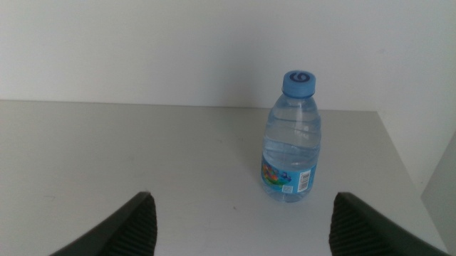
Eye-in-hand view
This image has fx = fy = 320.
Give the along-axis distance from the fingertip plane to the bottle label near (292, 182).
Estimated 229 mm.

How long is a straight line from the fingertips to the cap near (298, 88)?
It measures 232 mm.

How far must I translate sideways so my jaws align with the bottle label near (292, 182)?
For the bottle label near (292, 182): 68 mm to the right.

